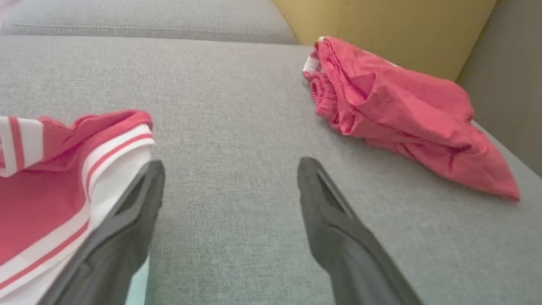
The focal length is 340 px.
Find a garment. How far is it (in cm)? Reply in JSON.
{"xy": [390, 106], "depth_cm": 23.1}
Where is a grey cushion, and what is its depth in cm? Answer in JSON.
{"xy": [529, 290], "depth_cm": 18.4}
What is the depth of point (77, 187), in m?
0.190
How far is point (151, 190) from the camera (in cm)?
9.5
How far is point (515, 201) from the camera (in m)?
0.244
